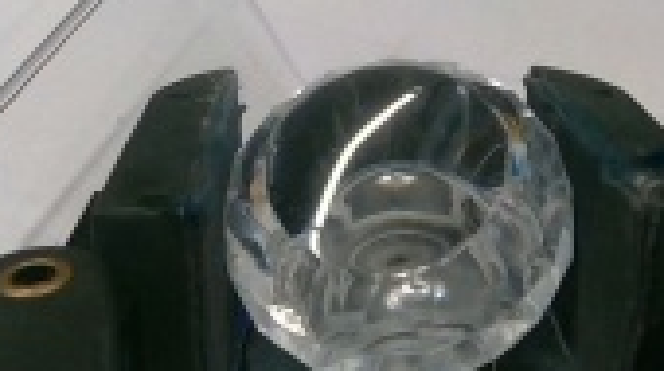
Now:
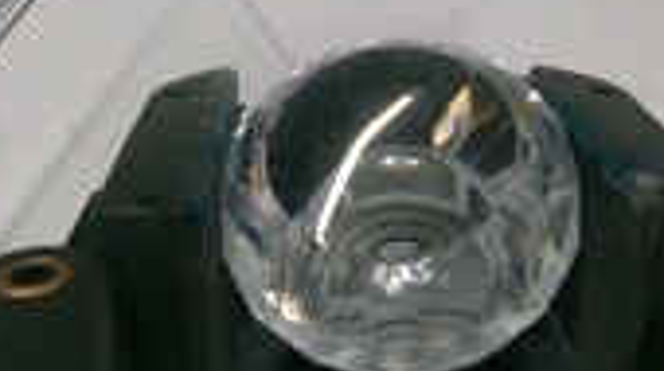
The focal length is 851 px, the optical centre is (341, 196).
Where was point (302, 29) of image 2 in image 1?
[290, 48]
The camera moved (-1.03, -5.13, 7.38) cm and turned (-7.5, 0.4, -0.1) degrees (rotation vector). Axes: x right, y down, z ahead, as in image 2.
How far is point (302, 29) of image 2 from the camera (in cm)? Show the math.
Same point in image 1: (290, 48)
Lens distortion: small
With the camera's turn undone = (290, 48) rotated by (7.5, -0.4, 0.1) degrees = (283, -70)
Parallax in y = -70 - 29 = -99 px
Pixels from centre = -70 - 196 = -266 px
Depth = (focal length * move down - pixels from centre * move ahead) / parallax = (851 * (-5.13) - (-266) * 7.38) / (-99) = (-4365.63 - (-1963.08)) / (-99) = -2402.55 / (-99) = 24.3 cm
